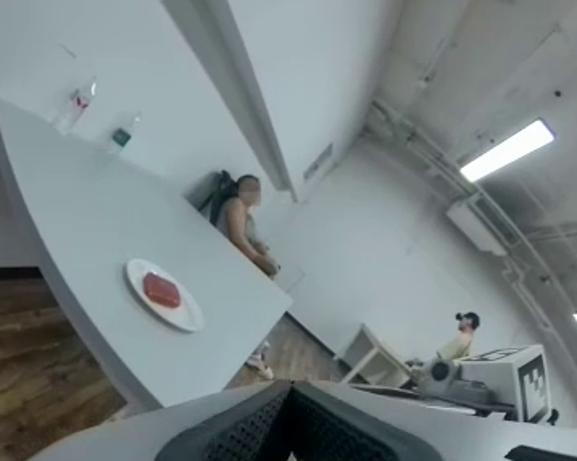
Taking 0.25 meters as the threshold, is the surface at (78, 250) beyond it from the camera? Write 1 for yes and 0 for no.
1
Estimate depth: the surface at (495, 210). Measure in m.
2.59 meters.
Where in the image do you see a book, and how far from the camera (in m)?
Not in frame.
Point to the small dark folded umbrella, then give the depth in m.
Not in the image.
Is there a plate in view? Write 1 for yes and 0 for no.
1
